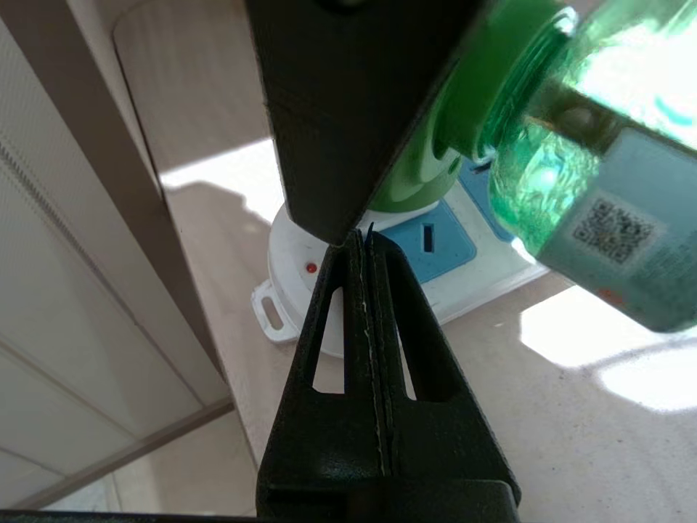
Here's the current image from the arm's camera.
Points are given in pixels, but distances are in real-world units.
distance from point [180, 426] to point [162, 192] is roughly 28.3 inches
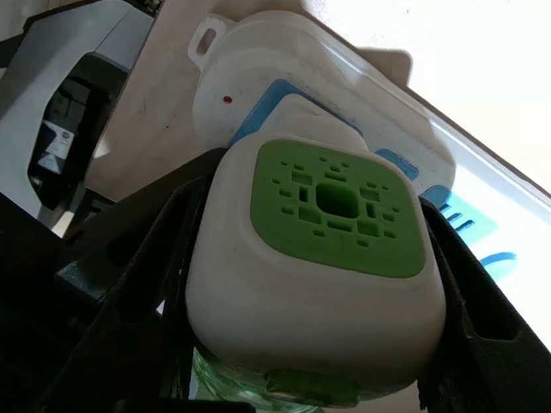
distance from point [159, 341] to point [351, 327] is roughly 1.3 inches
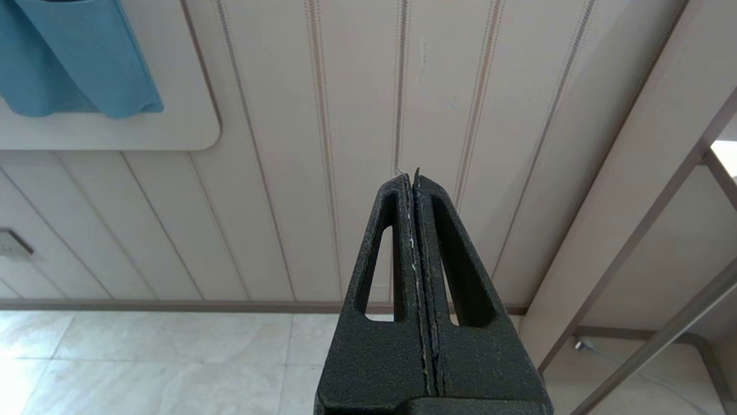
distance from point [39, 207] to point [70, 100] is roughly 13.9 inches
